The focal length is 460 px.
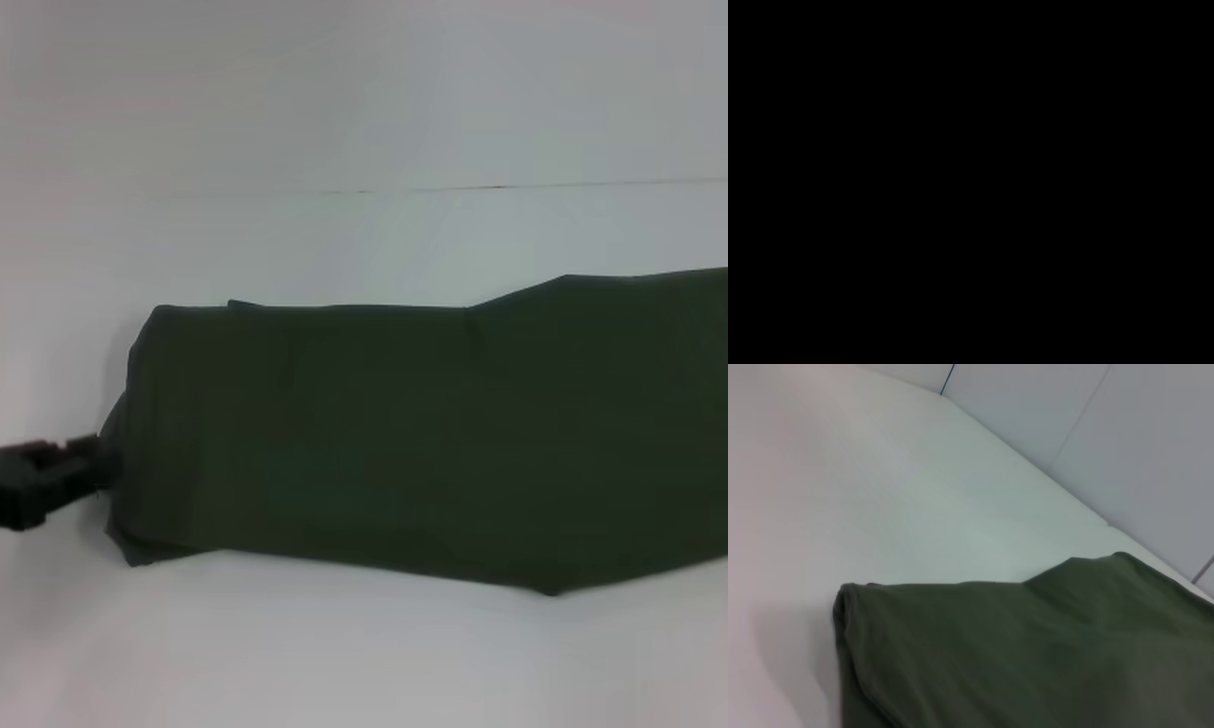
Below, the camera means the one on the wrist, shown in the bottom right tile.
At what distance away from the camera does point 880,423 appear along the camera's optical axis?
2.462 ft

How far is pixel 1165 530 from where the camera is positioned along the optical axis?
2.945ft

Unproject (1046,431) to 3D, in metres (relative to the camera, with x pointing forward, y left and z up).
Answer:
(1.056, -0.185, 0.267)

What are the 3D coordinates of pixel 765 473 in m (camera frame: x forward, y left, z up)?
(0.432, 0.185, 0.071)

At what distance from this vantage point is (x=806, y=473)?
0.471m

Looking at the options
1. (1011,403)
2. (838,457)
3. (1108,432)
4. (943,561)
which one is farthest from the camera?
(1011,403)

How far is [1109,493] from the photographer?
3.167 feet

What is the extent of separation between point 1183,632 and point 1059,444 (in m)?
0.575

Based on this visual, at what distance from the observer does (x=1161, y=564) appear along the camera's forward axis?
867 mm

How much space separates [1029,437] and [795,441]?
0.669 meters

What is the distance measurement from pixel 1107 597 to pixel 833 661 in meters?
0.372

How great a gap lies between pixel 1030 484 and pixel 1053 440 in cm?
20.2

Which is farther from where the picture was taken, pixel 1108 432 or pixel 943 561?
pixel 1108 432

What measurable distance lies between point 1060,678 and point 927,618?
118 mm

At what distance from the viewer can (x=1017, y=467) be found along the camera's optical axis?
3.207 feet

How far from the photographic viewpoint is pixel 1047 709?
333 millimetres

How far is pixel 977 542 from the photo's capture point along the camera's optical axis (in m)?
0.536

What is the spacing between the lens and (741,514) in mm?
359

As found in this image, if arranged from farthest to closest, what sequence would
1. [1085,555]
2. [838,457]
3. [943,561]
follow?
[1085,555] > [838,457] > [943,561]

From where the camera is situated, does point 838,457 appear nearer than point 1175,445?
Yes

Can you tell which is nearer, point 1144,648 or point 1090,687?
point 1090,687

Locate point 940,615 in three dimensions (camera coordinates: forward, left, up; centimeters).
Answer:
(36.3, 2.0, -5.2)

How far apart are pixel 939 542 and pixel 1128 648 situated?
218 millimetres
